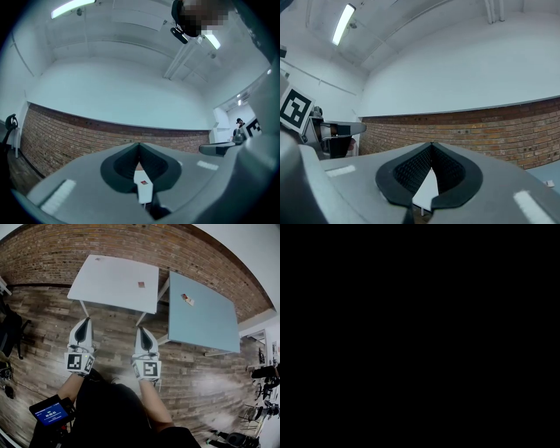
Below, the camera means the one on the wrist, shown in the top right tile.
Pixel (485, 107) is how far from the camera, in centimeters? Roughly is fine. 61
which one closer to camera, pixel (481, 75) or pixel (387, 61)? pixel (481, 75)
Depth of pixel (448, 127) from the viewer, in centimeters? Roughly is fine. 91
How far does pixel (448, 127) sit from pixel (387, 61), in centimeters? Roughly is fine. 234
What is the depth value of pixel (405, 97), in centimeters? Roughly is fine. 125
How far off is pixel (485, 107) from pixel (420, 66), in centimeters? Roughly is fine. 105
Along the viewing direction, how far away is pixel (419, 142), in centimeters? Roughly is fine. 112
